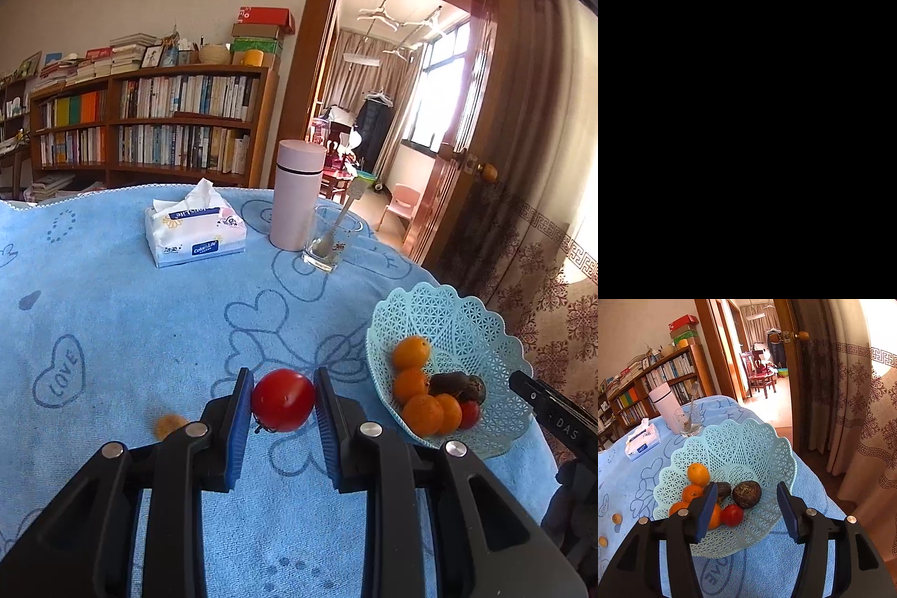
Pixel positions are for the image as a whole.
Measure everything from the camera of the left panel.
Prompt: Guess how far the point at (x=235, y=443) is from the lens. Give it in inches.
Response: Roughly 2.9 inches.

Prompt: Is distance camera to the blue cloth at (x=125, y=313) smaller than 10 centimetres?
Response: No

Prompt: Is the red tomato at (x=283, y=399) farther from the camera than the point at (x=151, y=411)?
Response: No

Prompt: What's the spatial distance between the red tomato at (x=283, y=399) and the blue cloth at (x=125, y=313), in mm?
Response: approx 231 millimetres

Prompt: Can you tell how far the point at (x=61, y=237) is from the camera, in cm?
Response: The point at (x=61, y=237) sits about 30.7 centimetres away.

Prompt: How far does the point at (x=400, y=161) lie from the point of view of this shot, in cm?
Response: I'd say 371.1 centimetres.

